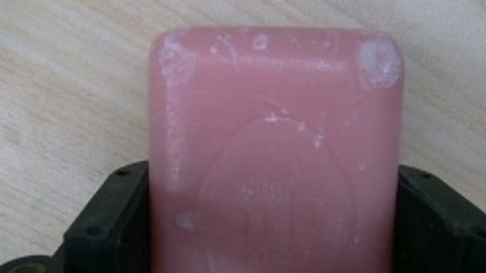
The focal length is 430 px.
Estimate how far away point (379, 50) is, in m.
0.077
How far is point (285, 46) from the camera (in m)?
0.077
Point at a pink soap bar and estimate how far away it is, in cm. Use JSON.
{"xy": [275, 99], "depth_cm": 7.7}
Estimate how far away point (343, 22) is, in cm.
10.9
